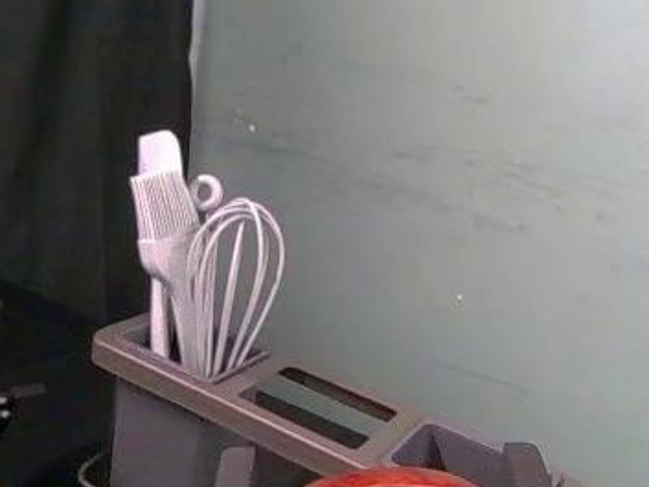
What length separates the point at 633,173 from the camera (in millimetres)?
755

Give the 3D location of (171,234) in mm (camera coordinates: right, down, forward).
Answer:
(-72, -5, 344)

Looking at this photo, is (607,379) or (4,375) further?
(607,379)

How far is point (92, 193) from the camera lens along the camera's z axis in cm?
95.7

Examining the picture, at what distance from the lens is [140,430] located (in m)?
0.362

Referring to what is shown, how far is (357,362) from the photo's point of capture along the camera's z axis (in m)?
0.952

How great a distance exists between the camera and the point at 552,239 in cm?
80.8

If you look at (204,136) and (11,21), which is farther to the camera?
(204,136)

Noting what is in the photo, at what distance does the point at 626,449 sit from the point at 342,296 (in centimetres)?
37.5

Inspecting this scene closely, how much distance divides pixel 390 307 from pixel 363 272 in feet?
0.183

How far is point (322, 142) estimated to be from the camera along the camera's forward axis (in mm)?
911

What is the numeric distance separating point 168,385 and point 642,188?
1.953 feet

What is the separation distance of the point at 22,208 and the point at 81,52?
8.22 inches

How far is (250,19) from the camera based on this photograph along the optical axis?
3.026 ft

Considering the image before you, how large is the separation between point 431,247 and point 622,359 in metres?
0.246

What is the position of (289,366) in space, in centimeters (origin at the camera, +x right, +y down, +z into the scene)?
(-1.7, 6.1, 36.3)

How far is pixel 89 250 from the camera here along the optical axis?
0.979m

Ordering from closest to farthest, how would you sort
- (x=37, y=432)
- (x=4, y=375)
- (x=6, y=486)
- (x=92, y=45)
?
(x=6, y=486) < (x=37, y=432) < (x=4, y=375) < (x=92, y=45)

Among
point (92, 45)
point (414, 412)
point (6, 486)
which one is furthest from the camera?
point (92, 45)

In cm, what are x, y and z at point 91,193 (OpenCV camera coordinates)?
(-30.8, -6.6, 95.5)

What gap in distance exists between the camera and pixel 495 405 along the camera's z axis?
880mm

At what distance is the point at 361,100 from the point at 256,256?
0.262 meters

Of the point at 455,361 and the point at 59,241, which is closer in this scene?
the point at 455,361
